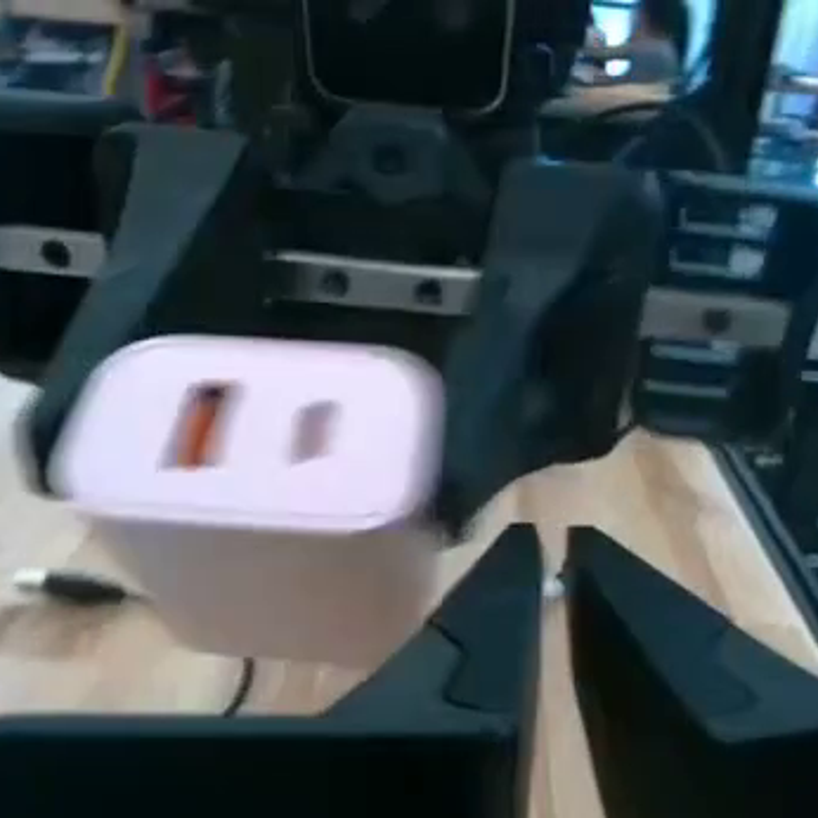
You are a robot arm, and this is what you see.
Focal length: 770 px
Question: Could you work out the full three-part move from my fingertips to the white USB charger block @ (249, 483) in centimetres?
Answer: 3.7 centimetres to the left, 2.0 centimetres up and 1.6 centimetres back in the hand's frame.

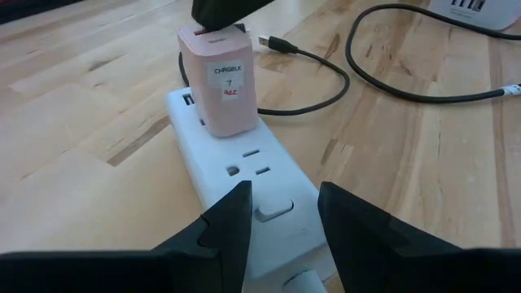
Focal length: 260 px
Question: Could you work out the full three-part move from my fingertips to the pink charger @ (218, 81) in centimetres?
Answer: 3.0 centimetres to the left, 4.3 centimetres up and 2.3 centimetres forward in the hand's frame.

